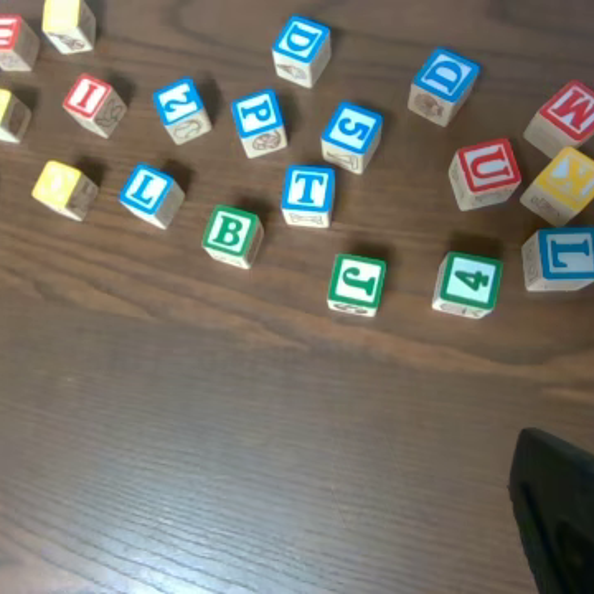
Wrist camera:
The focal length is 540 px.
In image pixel coordinates, with x growing rightward, does the green cube seen at (355, 286) have a smaller x value than the green-edged block seen at (231, 233)?

no

To close the gap between the green-edged block seen at (231, 233) and the green cube seen at (355, 286) by moving only the green-edged block seen at (231, 233), which way should the arm slide it in the image, left or right?

right

